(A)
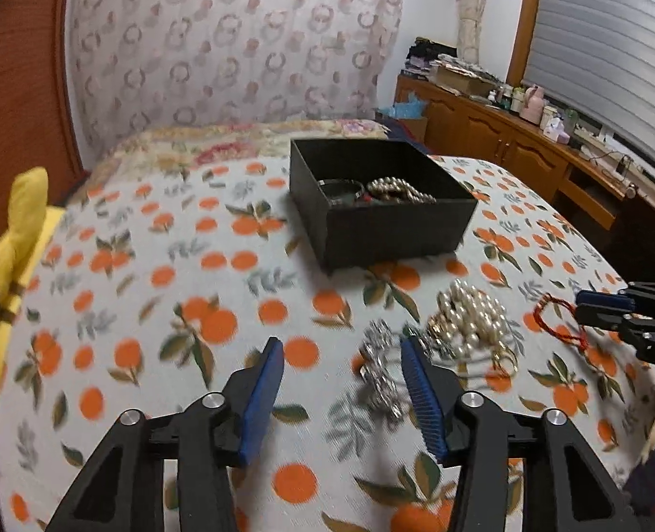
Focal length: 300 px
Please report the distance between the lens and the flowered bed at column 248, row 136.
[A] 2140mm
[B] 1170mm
[B] 1170mm
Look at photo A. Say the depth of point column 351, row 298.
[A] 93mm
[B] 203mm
[B] 203mm
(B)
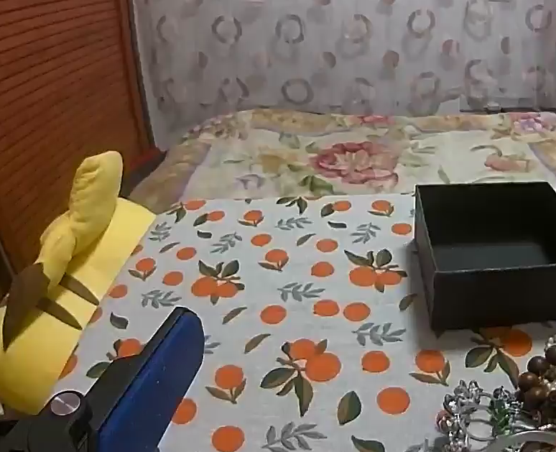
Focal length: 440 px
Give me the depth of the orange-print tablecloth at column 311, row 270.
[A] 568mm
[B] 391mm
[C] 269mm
[B] 391mm
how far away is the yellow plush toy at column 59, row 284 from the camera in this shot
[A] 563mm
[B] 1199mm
[A] 563mm
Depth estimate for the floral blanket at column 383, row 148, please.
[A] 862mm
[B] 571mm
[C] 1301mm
[C] 1301mm
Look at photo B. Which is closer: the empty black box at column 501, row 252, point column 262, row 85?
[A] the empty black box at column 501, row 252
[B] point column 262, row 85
[A] the empty black box at column 501, row 252
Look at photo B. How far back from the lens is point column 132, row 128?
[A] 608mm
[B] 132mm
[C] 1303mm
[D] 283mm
[C] 1303mm
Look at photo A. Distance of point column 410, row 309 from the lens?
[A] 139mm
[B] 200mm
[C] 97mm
[B] 200mm
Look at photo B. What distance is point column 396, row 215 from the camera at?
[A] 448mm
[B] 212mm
[A] 448mm
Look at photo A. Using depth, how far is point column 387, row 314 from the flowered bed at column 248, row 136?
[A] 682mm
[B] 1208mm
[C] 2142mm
[B] 1208mm
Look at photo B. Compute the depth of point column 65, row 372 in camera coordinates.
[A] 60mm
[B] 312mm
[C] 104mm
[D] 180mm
[B] 312mm
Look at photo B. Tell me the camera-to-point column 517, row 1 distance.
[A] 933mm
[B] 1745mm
[B] 1745mm
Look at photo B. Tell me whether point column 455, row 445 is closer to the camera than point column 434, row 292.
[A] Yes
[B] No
[A] Yes
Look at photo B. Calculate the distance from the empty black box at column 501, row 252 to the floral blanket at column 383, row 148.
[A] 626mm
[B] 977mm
[B] 977mm
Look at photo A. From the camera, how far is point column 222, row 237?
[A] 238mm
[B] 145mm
[A] 238mm
